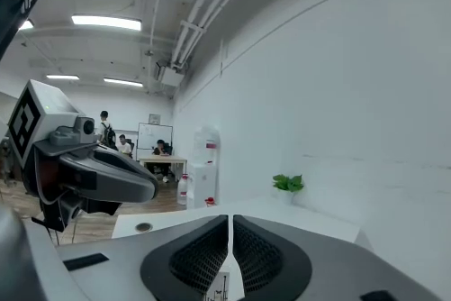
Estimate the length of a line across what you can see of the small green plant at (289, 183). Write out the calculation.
Physical span ≈ 14.9 cm
Edges: (274, 183), (302, 183)
Apparent span = 302 − 274 = 28 px
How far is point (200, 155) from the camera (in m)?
1.436
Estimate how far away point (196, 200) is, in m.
1.331
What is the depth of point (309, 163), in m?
0.645
